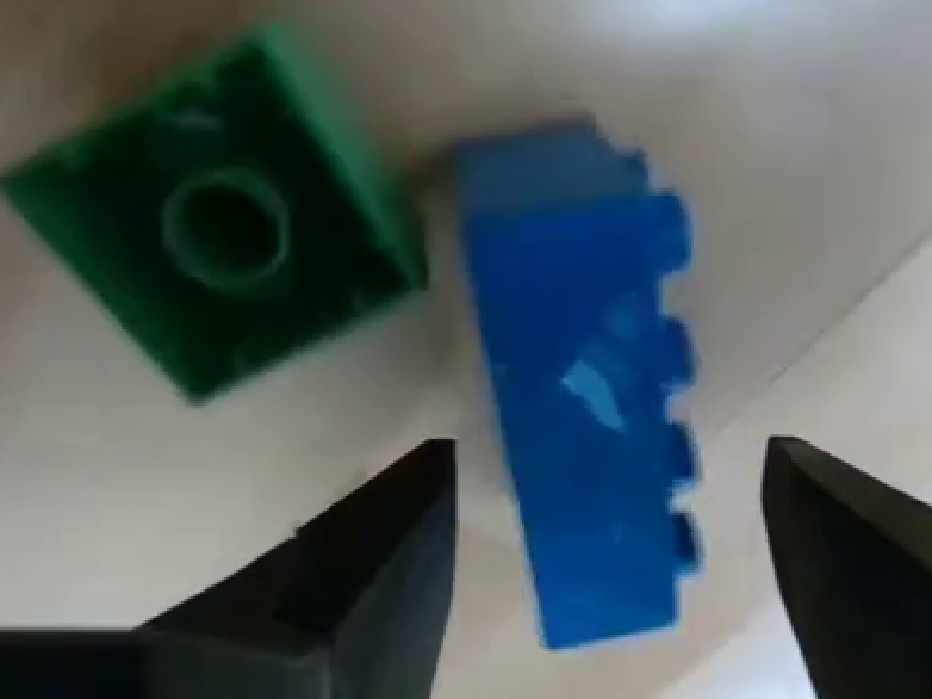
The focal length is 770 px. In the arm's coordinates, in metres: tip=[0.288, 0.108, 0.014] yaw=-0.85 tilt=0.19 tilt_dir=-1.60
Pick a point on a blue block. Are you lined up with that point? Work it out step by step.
Blue block: pixel (578, 387)
Where the gripper would land: (609, 473)
Offset right in the picture ≈ -0.009 m
Offset up in the picture ≈ 0.026 m
Picture right, in the arm's axes = (cos(yaw), sin(yaw)) = (cos(-0.85), sin(-0.85)) = (0.660, -0.751)
Picture up, in the arm's axes = (-sin(yaw), cos(yaw)) = (0.751, 0.660)
Move = offset right * picture right + offset up * picture up = -0.009 * (0.660, -0.751) + 0.026 * (0.751, 0.660) = (0.014, 0.024) m
New position = tip + move = (0.288, 0.108) + (0.014, 0.024) = (0.302, 0.132) m
Length of the move = sqrt(0.014^2 + 0.024^2) = 0.028 m
Lined up (within 0.02 m)? 0.028 >= 0.02, so no
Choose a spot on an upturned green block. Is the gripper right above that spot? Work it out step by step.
Upturned green block: pixel (210, 211)
Where the gripper would land: (609, 473)
Offset right in the picture ≈ -0.046 m
Offset up in the picture ≈ 0.042 m
Picture right, in the arm's axes = (cos(yaw), sin(yaw)) = (cos(-0.85), sin(-0.85)) = (0.660, -0.751)
Picture up, in the arm's axes = (-sin(yaw), cos(yaw)) = (0.751, 0.660)
Move = offset right * picture right + offset up * picture up = -0.046 * (0.660, -0.751) + 0.042 * (0.751, 0.660) = (0.001, 0.062) m
New position = tip + move = (0.288, 0.108) + (0.001, 0.062) = (0.289, 0.170) m
Length of the move = sqrt(0.001^2 + 0.062^2) = 0.062 m
Lined up (within 0.02 m)? 0.062 >= 0.02, so no
